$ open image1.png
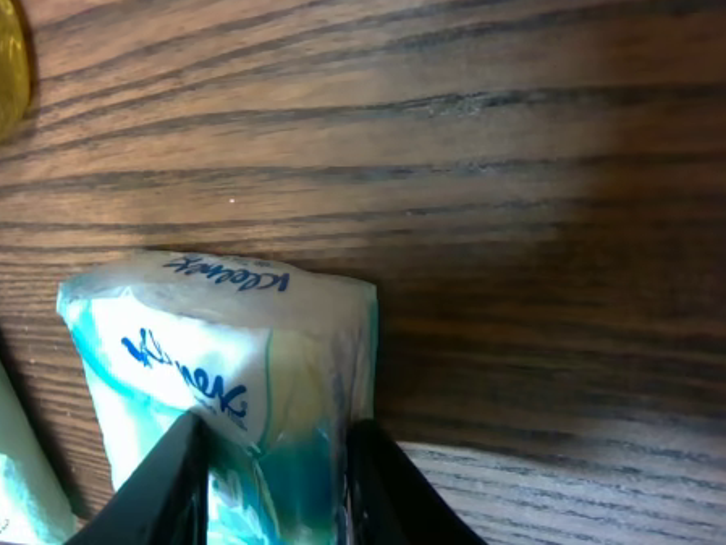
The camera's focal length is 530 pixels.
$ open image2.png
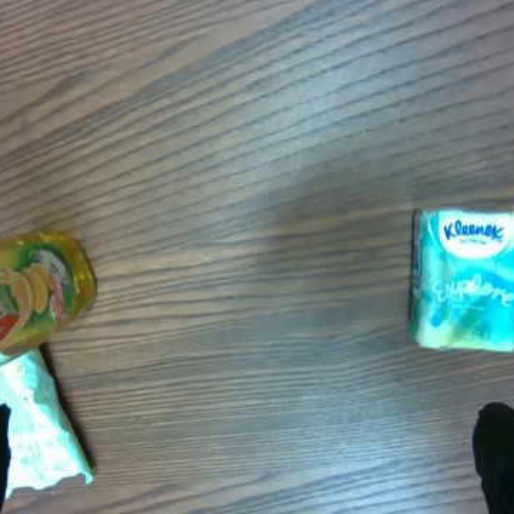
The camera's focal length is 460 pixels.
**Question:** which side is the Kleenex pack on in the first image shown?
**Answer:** left

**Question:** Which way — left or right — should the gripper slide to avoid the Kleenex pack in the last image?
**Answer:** left

